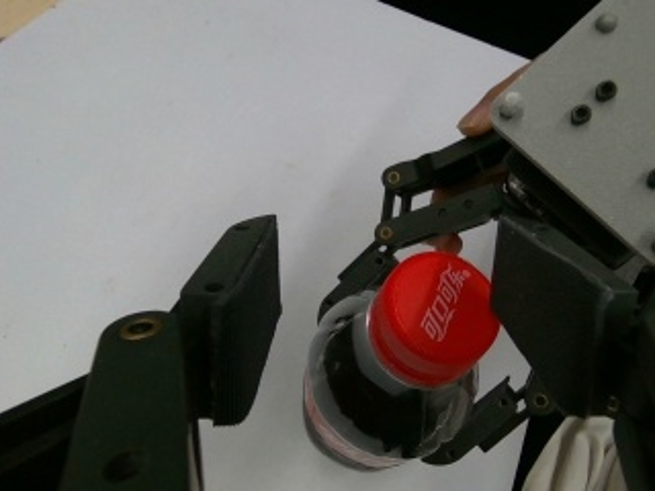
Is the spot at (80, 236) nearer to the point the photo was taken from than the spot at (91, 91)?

yes

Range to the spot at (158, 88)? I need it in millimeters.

380 mm

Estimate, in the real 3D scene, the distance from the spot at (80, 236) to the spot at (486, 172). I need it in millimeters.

270 mm

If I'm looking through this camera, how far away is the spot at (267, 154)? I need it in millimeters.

358 mm

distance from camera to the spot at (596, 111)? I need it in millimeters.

104 mm

